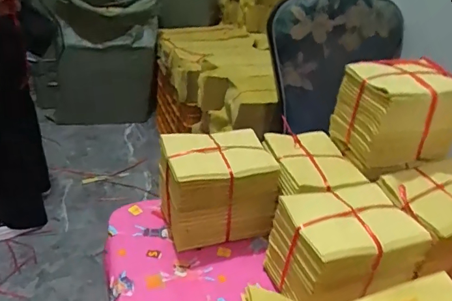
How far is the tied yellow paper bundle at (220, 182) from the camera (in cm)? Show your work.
Endpoints: (221, 132), (221, 243)
Real size ≈ 17.9 cm
Size in pixels = 243 − 132 = 111 px
Focal length ≈ 430 px
Depth = focal length × real size / size in pixels = 430 × 17.9 / 111 = 69.3 cm
